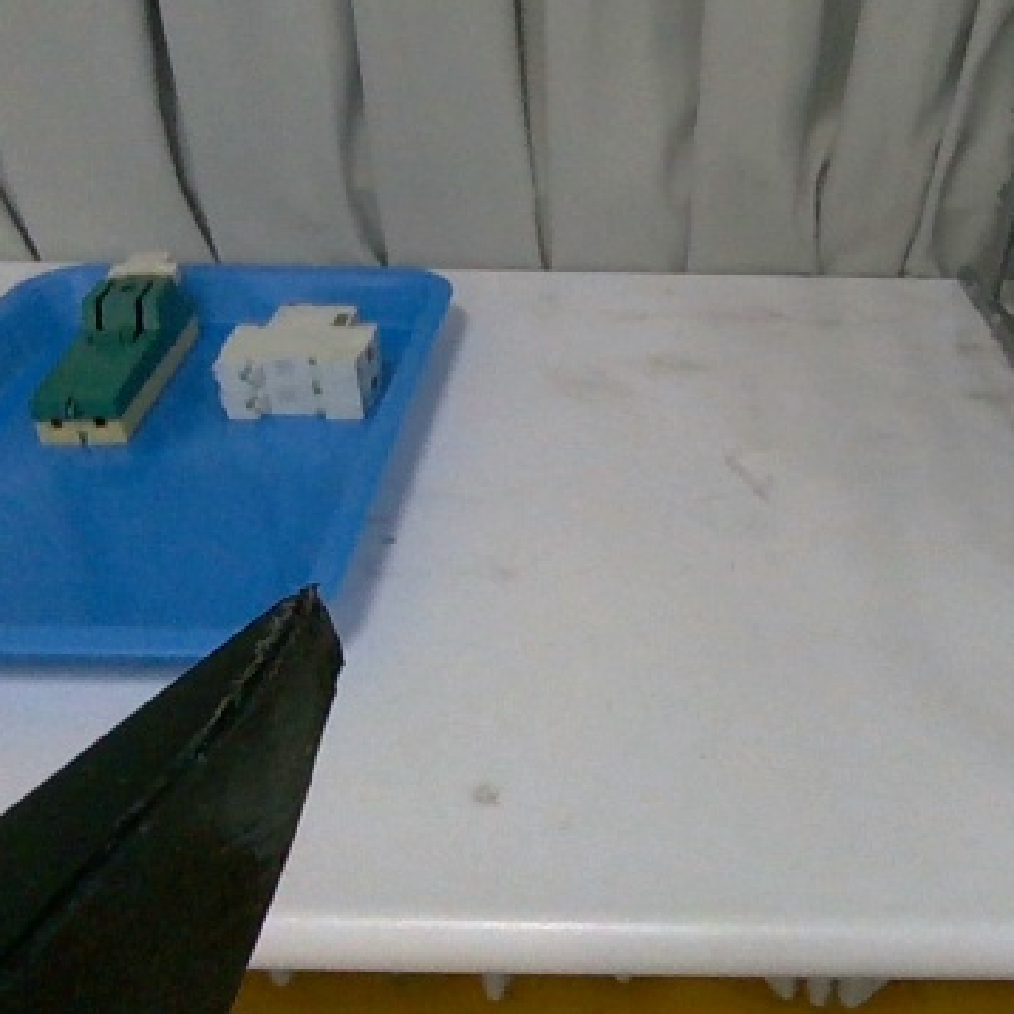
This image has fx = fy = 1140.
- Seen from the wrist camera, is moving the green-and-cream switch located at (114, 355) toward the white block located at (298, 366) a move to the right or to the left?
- Right.
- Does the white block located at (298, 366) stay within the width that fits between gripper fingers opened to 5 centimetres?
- Nope.
